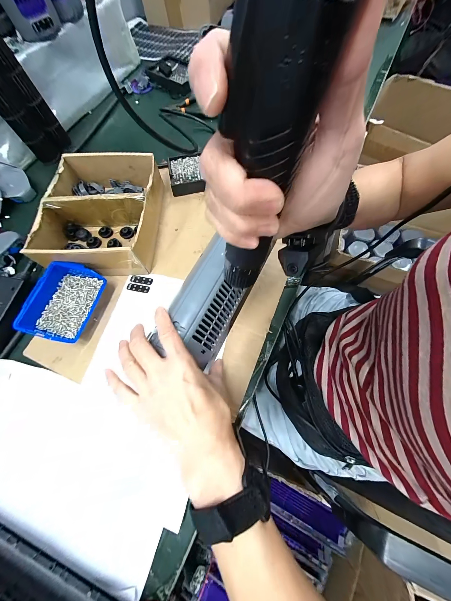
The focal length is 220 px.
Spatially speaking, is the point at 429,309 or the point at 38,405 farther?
the point at 38,405

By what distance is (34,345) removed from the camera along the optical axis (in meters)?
0.33

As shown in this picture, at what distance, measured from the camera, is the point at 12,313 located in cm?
34.1

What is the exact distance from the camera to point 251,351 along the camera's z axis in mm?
315

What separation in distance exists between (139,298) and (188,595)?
2.100ft

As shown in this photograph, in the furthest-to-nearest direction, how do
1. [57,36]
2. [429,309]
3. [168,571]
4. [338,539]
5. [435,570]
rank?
[338,539]
[57,36]
[435,570]
[168,571]
[429,309]

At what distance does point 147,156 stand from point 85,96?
0.35 m

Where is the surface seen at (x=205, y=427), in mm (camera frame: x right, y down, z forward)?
(-17, 108, 188)

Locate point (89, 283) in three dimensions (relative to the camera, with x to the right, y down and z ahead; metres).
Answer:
(-0.209, -0.027, 0.336)

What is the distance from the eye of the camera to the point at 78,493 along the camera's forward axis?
259 millimetres

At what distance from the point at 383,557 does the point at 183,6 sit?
1.29m

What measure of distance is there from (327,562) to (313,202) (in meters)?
0.76

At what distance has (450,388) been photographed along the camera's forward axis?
5.98 inches

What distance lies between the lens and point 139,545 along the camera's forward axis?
0.795 feet

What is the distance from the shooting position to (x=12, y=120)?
1.333ft

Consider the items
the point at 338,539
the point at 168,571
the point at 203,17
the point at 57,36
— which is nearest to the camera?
the point at 168,571

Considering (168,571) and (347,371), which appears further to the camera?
(347,371)

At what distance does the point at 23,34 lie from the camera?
1.409 feet

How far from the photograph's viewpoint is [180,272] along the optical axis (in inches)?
14.63

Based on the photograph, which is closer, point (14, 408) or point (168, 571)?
point (168, 571)

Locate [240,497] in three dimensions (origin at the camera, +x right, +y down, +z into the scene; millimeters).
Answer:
(11, 145, 162)

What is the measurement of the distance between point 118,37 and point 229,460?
0.91 metres

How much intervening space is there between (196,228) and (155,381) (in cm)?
28.6
